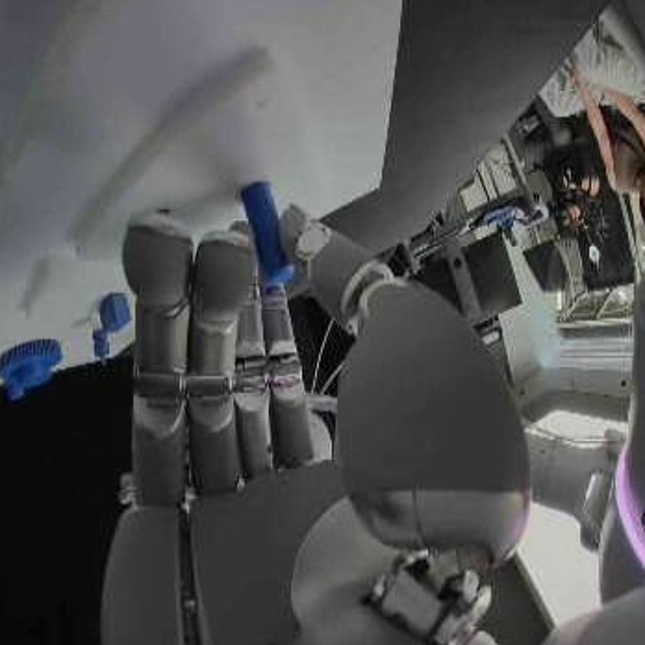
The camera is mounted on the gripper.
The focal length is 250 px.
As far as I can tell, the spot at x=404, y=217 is 37 centimetres from the camera.
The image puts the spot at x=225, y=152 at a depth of 9 centimetres.
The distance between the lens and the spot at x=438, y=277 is 107 centimetres.
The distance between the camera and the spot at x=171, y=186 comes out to 9 centimetres.
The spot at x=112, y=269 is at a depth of 11 centimetres.
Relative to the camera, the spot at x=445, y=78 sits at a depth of 11 centimetres.
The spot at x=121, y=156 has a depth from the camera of 6 centimetres.
